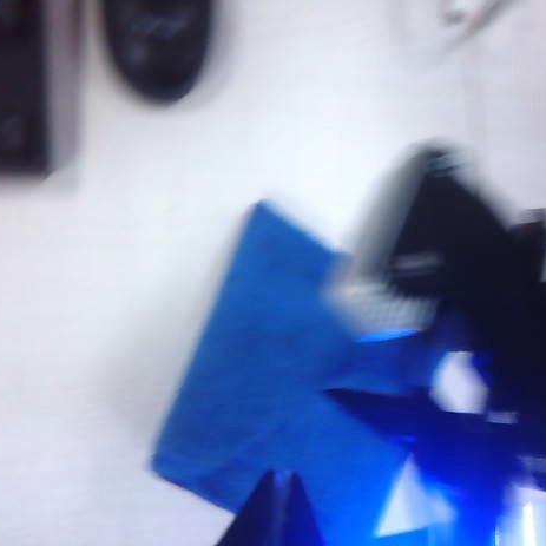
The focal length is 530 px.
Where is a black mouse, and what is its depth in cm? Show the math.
Pixel: (159, 20)
Endpoints: (109, 41), (209, 41)
Size in pixels = 209 - 109 = 100 px
Physical size ≈ 5.2 cm
Depth = focal length · physical size / size in pixels = 530 · 5.2 / 100 = 27.6 cm
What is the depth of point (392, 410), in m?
0.221
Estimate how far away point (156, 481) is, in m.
0.278
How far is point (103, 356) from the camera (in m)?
0.277
